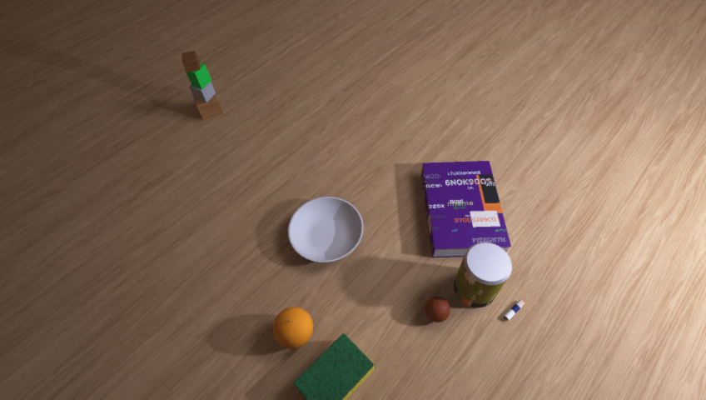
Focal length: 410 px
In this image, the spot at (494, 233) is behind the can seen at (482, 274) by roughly 0.12m.
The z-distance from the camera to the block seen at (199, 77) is 0.92m.
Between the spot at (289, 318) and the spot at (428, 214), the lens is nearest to the spot at (289, 318).
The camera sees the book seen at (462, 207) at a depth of 0.79m.
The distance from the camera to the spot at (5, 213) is 0.87m.
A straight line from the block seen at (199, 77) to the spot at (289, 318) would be 0.59m long.
